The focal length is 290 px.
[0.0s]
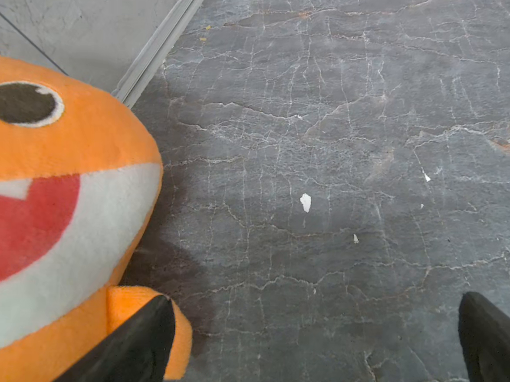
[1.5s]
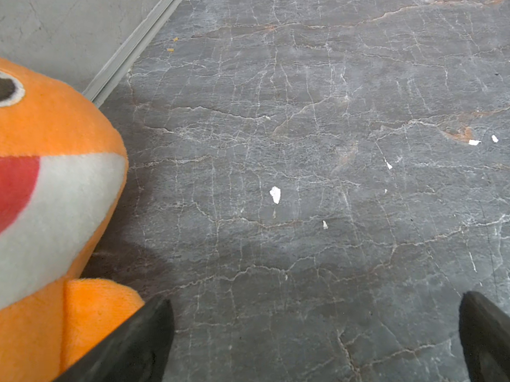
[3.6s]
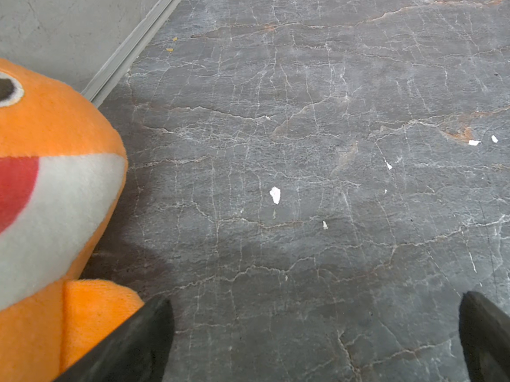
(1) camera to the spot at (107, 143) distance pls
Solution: 153 millimeters
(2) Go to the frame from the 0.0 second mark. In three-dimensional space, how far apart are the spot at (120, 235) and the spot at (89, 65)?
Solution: 218 millimeters
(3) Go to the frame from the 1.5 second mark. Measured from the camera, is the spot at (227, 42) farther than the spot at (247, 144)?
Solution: yes
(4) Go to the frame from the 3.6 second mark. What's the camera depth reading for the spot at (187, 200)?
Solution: 186 millimeters
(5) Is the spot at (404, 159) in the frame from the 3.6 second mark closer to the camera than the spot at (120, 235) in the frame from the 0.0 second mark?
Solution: no
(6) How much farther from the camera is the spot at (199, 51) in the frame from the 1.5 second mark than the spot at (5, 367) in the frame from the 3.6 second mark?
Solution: 131 millimeters
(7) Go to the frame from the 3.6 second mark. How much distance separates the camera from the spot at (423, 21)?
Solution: 218 millimeters
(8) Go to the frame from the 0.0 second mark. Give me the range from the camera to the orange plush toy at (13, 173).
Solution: 120 millimeters
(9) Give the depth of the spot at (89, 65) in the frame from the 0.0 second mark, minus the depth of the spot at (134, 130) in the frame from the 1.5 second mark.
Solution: 72 millimeters
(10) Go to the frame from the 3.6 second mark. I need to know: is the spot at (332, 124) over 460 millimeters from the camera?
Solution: no
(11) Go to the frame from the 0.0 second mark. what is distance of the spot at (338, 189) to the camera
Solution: 166 millimeters
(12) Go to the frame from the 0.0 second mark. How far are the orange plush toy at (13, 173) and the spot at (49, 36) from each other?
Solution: 198 millimeters
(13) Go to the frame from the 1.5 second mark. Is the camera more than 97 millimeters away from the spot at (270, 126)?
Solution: yes
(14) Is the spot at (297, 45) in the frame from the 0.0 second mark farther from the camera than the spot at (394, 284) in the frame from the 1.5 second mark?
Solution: yes
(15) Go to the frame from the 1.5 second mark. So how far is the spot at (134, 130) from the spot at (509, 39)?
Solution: 300 millimeters
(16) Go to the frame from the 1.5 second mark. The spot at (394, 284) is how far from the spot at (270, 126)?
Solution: 119 millimeters
